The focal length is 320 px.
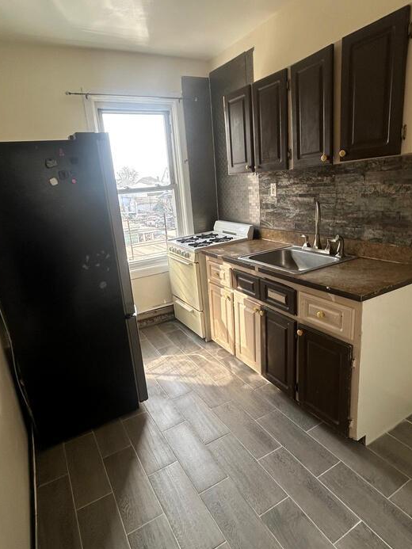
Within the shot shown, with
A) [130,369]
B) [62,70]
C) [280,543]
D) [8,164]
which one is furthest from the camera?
[62,70]

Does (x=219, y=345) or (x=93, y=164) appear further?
(x=219, y=345)

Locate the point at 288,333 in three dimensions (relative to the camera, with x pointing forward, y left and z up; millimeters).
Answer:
(2058, -522, -373)

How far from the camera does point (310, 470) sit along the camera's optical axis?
67.9 inches

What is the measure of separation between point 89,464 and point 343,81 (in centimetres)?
257

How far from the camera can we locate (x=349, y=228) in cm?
226

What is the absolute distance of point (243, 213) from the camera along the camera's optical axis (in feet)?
11.0

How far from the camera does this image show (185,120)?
340 centimetres

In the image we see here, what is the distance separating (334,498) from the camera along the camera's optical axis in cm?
157

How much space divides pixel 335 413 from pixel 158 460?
105 centimetres

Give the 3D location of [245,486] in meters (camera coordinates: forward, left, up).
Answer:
(1.66, -0.20, -1.09)

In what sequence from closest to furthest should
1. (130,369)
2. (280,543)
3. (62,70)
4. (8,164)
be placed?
(280,543) < (8,164) < (130,369) < (62,70)

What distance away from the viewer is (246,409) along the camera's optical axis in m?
2.21

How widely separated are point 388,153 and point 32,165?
6.02 feet

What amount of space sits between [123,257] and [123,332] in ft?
1.65

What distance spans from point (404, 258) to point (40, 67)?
3.15 m

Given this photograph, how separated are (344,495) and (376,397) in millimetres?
533

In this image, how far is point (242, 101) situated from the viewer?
2.49 meters

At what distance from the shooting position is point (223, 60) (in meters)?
3.17

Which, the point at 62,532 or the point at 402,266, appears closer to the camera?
the point at 62,532

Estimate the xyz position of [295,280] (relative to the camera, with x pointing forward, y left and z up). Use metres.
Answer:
(1.91, -0.53, -0.04)

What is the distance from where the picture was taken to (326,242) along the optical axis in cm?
245
